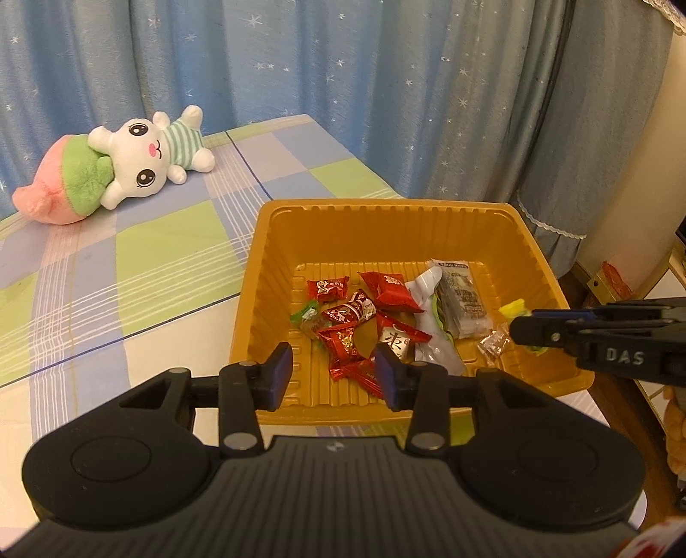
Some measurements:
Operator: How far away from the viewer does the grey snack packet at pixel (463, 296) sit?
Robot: I'd estimate 28.1 cm.
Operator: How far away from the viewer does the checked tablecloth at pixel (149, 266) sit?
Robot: I'd estimate 33.4 cm.
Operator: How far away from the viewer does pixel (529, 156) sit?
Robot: I'd estimate 101.7 cm.
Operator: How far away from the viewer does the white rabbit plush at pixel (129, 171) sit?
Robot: I'd estimate 37.3 cm.
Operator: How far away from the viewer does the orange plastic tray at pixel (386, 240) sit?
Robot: I'd estimate 32.9 cm.
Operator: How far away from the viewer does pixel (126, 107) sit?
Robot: I'd estimate 45.6 cm.
